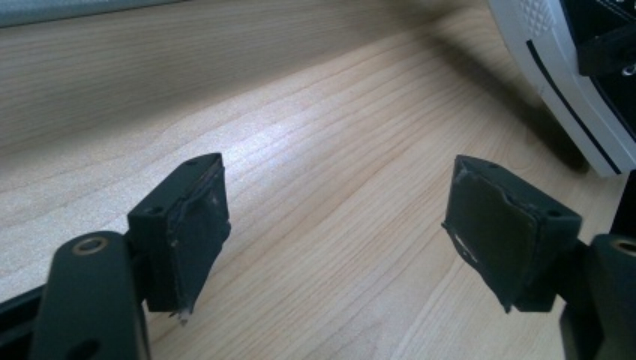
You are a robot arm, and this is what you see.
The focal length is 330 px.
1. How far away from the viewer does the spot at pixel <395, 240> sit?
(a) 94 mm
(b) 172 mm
(b) 172 mm
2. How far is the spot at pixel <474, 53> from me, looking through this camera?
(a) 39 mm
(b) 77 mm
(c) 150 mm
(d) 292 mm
(d) 292 mm
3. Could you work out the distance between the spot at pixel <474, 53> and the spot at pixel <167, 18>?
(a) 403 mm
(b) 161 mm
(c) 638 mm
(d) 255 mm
(d) 255 mm
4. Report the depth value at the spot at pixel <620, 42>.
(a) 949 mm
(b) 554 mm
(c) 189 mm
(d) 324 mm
(c) 189 mm
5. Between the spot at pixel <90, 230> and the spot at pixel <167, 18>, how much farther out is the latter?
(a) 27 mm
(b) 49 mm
(b) 49 mm
